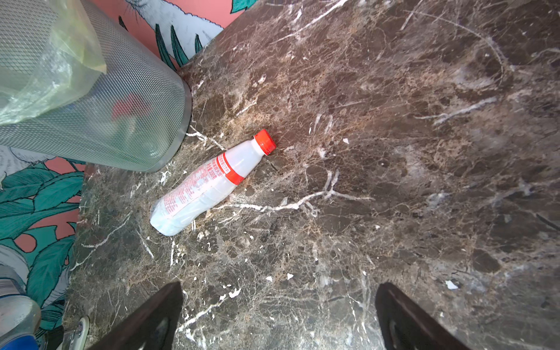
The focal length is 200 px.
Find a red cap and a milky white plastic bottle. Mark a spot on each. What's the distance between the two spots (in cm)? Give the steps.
Red cap: pixel (263, 139), depth ≈ 25.8 cm
Milky white plastic bottle: pixel (211, 183), depth ≈ 25.9 cm
Gap across the image ≈ 8.8 cm
Depth gap = 25.9 - 25.8 = 0.1 cm
Total distance = sqrt(gap across the image^2 + depth gap^2) = sqrt(8.8^2 + 0.1^2) = 8.8 cm
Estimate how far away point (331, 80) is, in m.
0.259
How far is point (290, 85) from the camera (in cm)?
29.1
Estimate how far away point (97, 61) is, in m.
0.250
